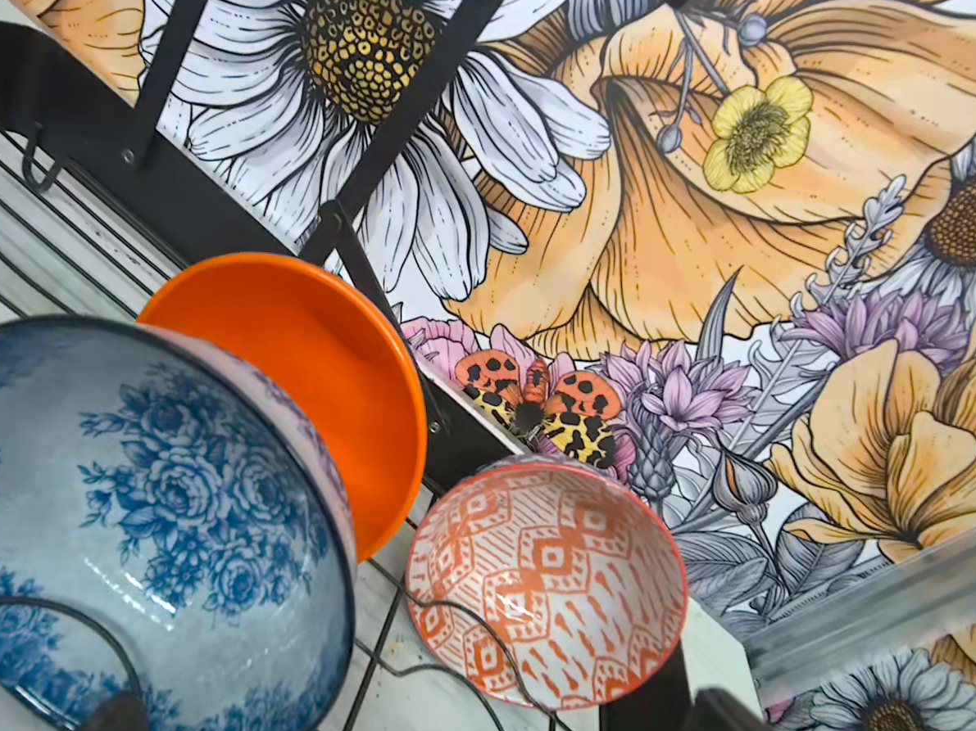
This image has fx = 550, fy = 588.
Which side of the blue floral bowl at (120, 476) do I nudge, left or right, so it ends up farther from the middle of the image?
Right.
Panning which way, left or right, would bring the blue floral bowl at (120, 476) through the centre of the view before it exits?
Left.
